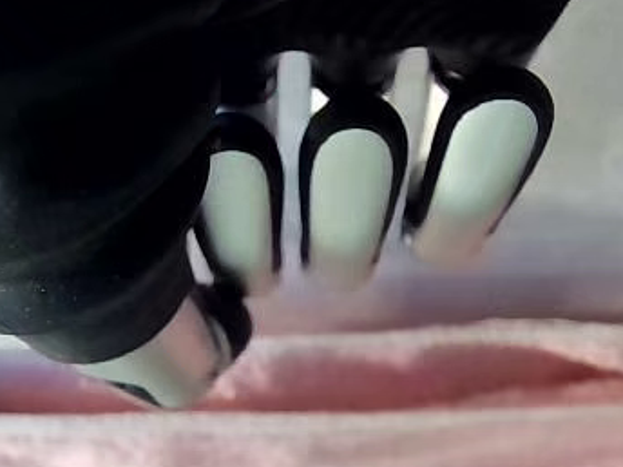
Say the depth of the point at (223, 355). (Unit: cm) Tell me briefly.
=> 10.3 cm.
how far away is the point at (339, 33) from the camera in this shot
(Unit: cm) Tell me briefly.
=> 7.7 cm, roughly.
Depth-wise, how much farther is the point at (488, 131) than the point at (58, 321) in cm? Tell me briefly.
=> By about 2.4 cm.
Guess how far the point at (373, 234) is from the lens. (Unit: cm) Answer in a sentence.
=> I'd estimate 9.9 cm.
What's the distance between the point at (58, 321) and the point at (488, 131) in cm? Tell me briefly.
=> Looks like 6.7 cm.
Camera-to-point at (267, 230) range in cm? Tell me briefly.
=> About 9.8 cm.
What's the z-distance of the point at (466, 138) from the camera in cm? Tell me briefly.
=> Depth: 8.7 cm.
